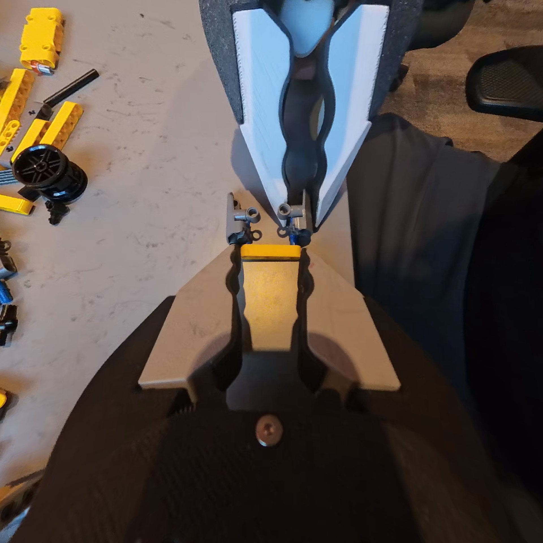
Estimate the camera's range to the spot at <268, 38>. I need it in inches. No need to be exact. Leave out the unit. 4
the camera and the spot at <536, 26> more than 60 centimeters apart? yes
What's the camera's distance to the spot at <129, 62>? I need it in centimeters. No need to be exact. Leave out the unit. 19
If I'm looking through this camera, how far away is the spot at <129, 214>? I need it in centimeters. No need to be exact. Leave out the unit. 16
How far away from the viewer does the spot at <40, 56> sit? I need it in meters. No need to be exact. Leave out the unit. 0.18
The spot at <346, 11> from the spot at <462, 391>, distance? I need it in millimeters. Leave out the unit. 289
